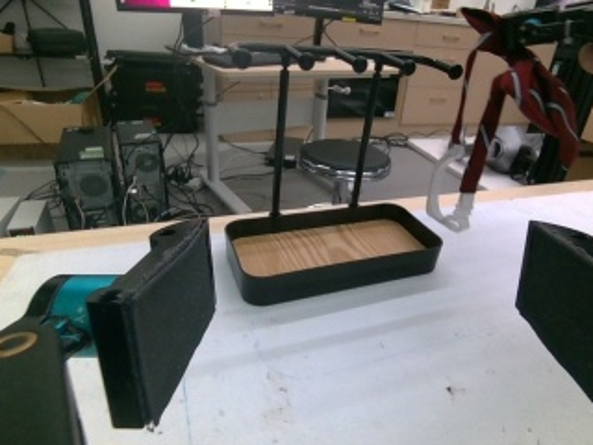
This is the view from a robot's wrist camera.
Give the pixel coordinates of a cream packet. not in view
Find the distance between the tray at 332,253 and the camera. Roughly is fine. approximately 0.4m
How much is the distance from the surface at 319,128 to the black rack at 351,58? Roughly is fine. approximately 1.9m
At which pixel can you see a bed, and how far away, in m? not in the image
